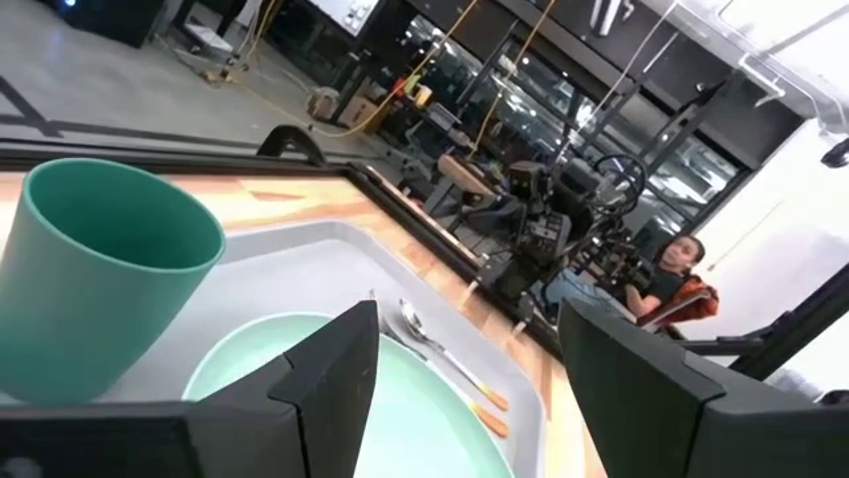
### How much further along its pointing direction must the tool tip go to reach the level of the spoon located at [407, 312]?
0.34m.

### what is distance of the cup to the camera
0.16m.

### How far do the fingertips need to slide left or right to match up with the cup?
0.14m left.

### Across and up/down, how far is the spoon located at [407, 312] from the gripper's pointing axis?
0.04m left and 0.19m down.

